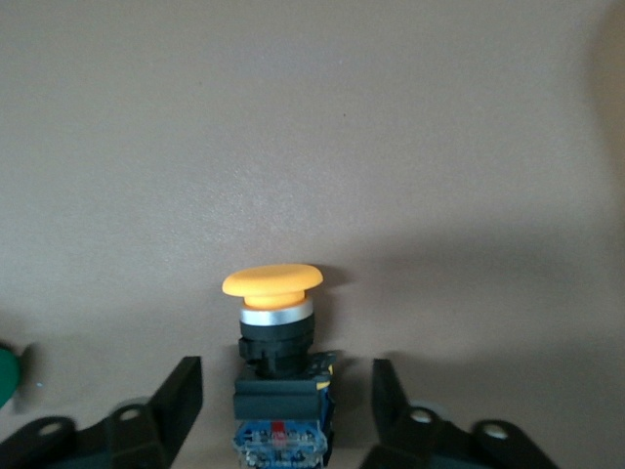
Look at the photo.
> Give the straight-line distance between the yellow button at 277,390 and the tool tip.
2.5cm
